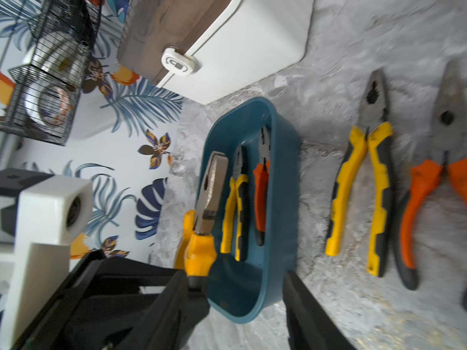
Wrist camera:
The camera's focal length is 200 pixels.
Horizontal alignment with the pliers at (447,159) requires moving which way, left or right?
Easy: right.

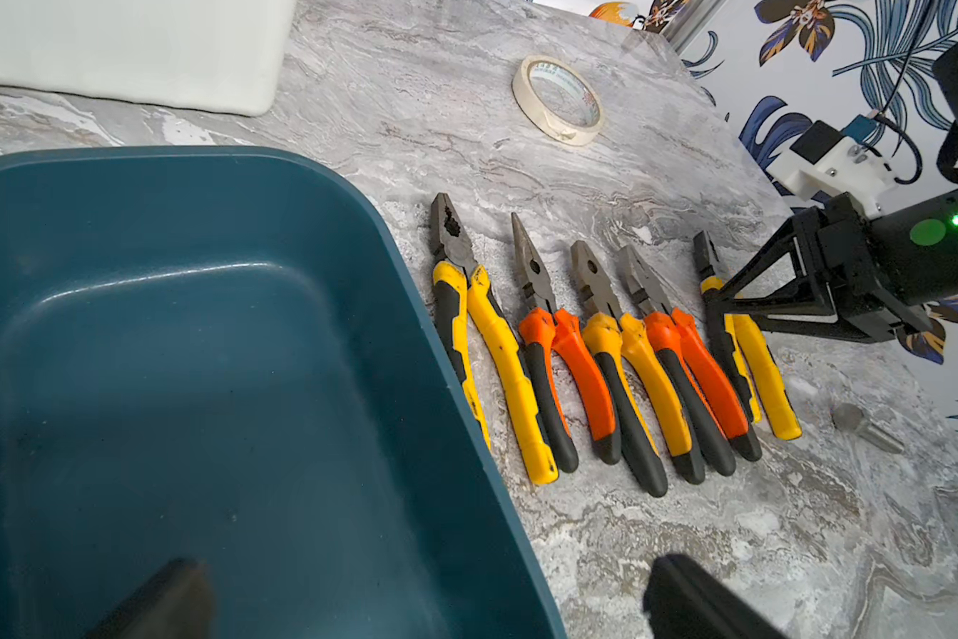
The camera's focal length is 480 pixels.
Horizontal alignment with the dark teal plastic tray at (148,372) requires moving which way, left or right?
Easy: left.

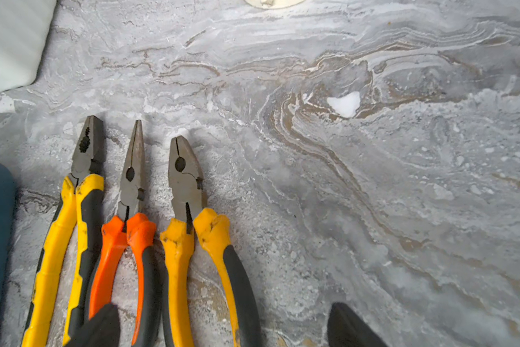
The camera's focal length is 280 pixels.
Horizontal alignment with the orange-handled pliers at (130,229) requires moving which way, left or right?
Easy: left.

